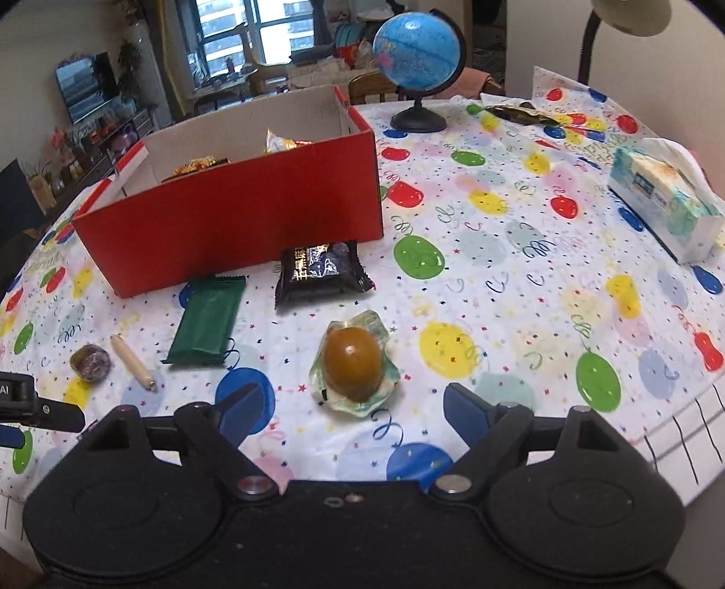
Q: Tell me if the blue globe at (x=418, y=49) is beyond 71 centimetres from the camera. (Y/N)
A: N.
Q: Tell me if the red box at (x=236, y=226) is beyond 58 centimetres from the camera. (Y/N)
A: N.
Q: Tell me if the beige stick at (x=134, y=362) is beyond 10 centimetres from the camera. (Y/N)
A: Y.
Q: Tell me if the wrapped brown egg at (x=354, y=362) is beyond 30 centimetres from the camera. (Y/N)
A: N.
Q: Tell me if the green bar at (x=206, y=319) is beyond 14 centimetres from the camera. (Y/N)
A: Y.
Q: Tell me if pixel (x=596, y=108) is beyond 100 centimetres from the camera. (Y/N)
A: N.
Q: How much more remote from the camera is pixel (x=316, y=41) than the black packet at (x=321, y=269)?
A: 326.3 centimetres.
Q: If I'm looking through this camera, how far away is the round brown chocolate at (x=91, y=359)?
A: 21.2 centimetres.
